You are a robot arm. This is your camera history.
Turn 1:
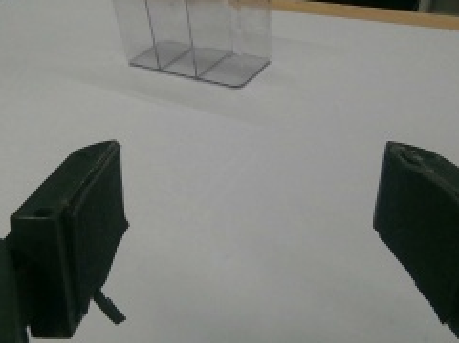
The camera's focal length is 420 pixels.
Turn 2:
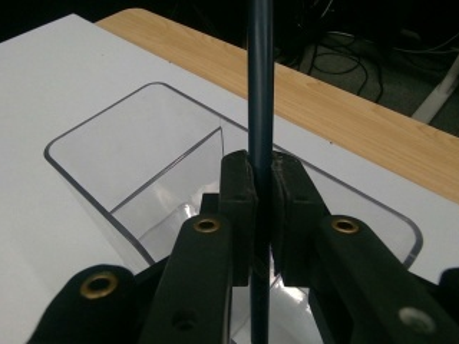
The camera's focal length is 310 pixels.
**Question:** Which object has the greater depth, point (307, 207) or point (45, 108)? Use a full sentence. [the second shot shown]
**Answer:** Of point (307, 207) and point (45, 108), the one with the larger depth is point (45, 108).

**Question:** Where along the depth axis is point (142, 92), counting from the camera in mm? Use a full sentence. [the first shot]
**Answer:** Point (142, 92) is at a depth of 348 mm.

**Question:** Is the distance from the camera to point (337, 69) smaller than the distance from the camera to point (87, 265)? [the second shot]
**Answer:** nope

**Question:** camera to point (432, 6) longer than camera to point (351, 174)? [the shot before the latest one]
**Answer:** yep

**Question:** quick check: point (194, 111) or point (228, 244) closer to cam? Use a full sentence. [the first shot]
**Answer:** Between point (194, 111) and point (228, 244), the one closer to the camera is point (228, 244).

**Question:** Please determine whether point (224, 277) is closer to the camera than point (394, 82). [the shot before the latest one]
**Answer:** yep

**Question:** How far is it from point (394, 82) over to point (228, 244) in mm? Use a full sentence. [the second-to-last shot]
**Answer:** The direct distance between point (394, 82) and point (228, 244) works out to 201 mm.

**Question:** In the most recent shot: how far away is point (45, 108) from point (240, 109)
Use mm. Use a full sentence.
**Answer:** The real-world distance between point (240, 109) and point (45, 108) is approximately 191 mm.

